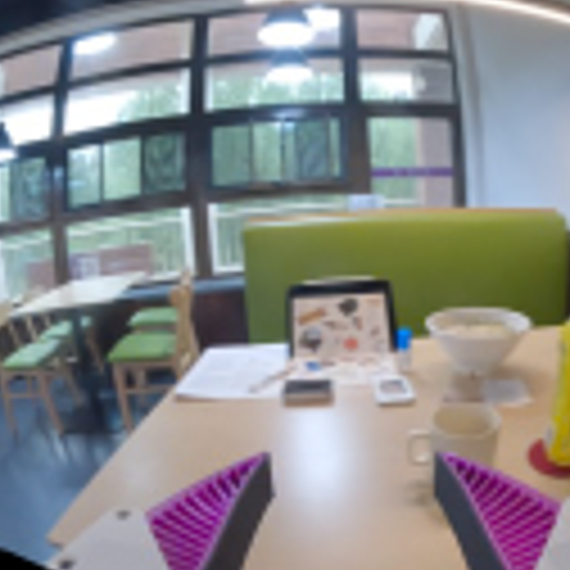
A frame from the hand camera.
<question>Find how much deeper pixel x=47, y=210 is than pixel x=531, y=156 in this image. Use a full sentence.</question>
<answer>Pixel x=47, y=210 is farther from the camera than pixel x=531, y=156 by 0.89 m.</answer>
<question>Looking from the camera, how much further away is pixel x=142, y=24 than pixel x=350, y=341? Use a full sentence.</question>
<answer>The camera's distance to pixel x=142, y=24 is greater than its distance to pixel x=350, y=341 by 1.86 m.</answer>
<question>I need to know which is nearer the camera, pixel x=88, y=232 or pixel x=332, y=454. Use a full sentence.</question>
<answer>Comparing pixel x=88, y=232 with pixel x=332, y=454, the nearer to the camera is pixel x=332, y=454.</answer>
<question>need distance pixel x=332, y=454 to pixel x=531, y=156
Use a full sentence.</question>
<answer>distance from pixel x=332, y=454 to pixel x=531, y=156 is roughly 2.36 m</answer>
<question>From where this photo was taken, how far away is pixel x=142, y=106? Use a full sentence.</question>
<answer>Along the camera's viewing axis, pixel x=142, y=106 is 2.95 m out.</answer>
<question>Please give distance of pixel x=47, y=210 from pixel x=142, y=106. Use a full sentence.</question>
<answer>The estimated distance from pixel x=142, y=106 to pixel x=47, y=210 is 1.18 m.</answer>
